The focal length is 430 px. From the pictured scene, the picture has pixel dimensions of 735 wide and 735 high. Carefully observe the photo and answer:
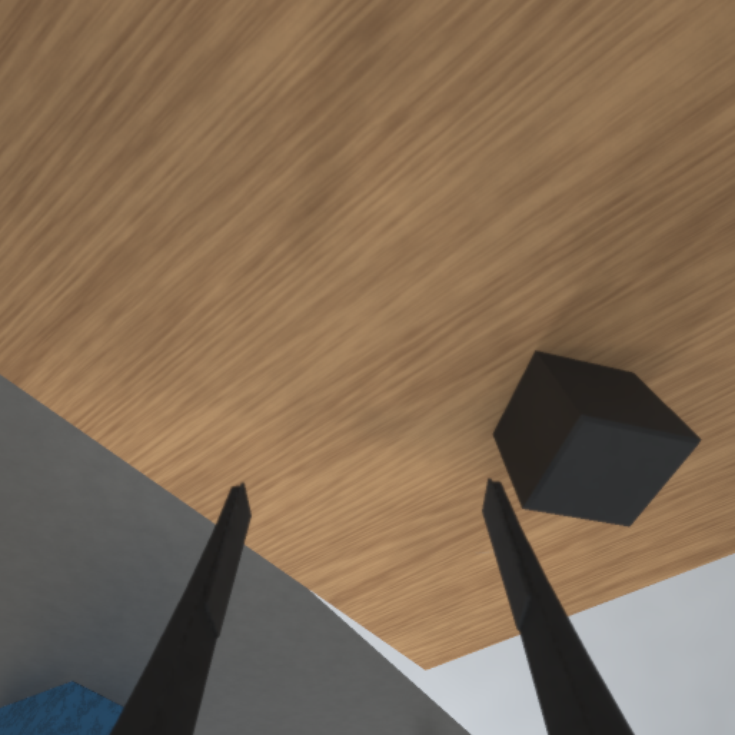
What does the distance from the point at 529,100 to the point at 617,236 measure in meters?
0.051

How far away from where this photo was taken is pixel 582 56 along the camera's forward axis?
0.113 metres

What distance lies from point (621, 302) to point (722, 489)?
0.394 feet

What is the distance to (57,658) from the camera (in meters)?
2.018

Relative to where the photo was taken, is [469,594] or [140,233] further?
[469,594]

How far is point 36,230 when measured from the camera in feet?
0.442

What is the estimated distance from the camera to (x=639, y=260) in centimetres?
14.2

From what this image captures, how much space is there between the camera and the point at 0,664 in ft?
6.682

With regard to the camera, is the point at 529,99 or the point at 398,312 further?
the point at 398,312

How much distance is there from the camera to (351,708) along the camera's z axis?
2333 mm

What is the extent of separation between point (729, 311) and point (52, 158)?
224 mm

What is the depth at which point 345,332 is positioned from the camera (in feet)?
0.506

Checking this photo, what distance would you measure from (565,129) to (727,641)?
33.0cm

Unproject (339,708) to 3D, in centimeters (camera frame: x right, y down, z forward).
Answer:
(-14.6, 181.7, 233.1)

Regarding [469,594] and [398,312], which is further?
[469,594]

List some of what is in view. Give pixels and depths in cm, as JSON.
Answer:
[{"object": "cube", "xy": [589, 441], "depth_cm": 12.9}]

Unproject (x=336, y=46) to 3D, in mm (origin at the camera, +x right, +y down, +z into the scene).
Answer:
(-8, -83, 111)

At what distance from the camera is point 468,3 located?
0.351 feet
